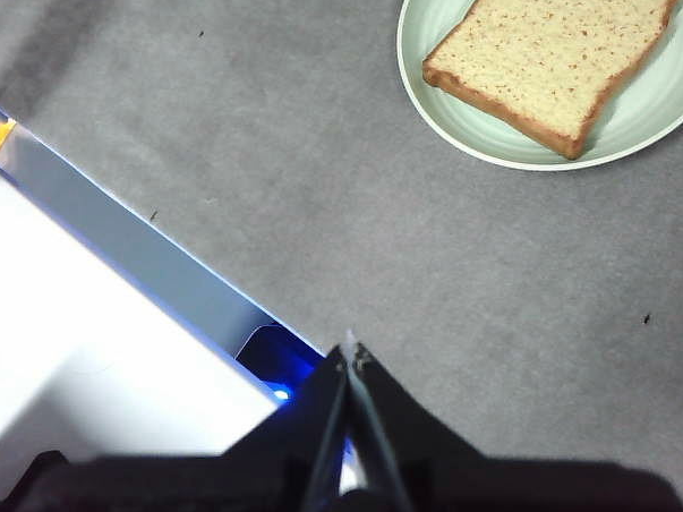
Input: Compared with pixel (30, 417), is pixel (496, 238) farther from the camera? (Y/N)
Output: N.
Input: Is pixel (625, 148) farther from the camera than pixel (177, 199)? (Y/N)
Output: N.
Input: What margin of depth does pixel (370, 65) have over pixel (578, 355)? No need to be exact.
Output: ~77 mm.
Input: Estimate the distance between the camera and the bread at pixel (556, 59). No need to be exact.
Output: ~315 mm.
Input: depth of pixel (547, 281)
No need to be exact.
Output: ~311 mm.
